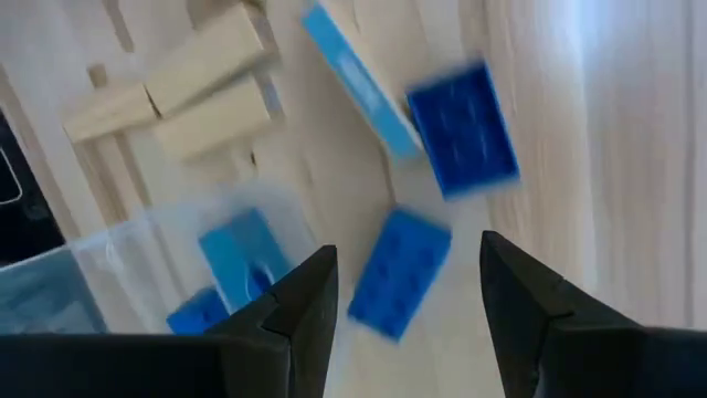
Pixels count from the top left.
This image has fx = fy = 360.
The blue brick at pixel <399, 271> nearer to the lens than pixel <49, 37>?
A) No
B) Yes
B
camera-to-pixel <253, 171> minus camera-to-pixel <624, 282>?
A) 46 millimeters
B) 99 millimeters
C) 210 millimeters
A
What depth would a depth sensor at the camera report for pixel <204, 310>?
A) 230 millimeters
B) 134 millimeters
A
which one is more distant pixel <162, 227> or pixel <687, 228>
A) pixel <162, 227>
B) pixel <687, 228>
A
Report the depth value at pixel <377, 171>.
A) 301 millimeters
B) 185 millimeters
B
